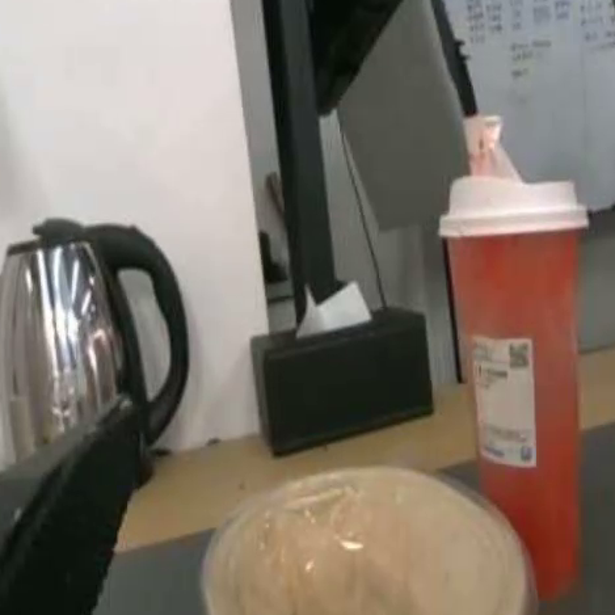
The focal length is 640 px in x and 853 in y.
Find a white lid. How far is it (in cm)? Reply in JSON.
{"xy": [485, 205], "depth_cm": 35.7}
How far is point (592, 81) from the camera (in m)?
2.778
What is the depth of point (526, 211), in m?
0.345
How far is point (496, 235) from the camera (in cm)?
34.8
